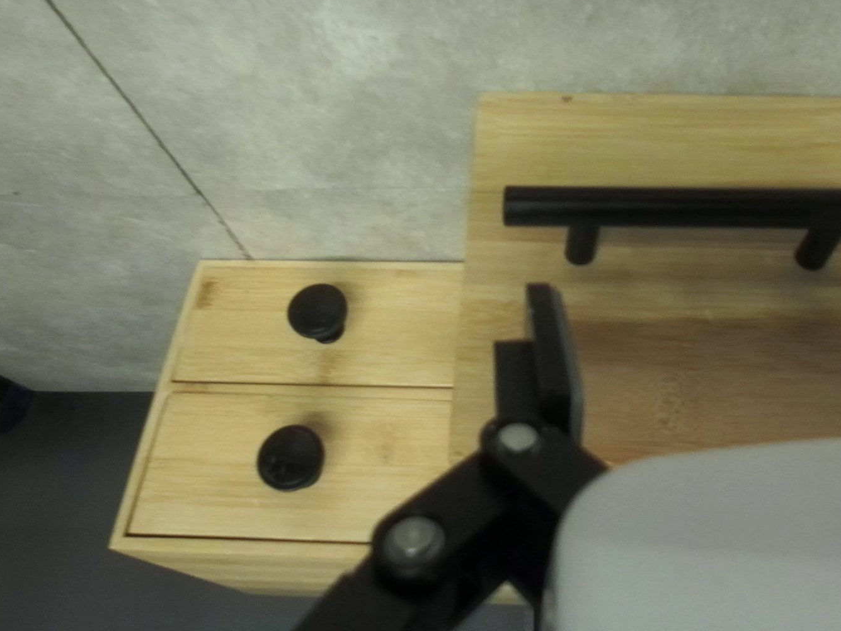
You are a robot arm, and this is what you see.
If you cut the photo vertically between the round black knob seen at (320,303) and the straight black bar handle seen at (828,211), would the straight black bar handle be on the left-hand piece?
no
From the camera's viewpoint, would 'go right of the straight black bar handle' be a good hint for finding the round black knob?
no
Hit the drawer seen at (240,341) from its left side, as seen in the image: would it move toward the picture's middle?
yes
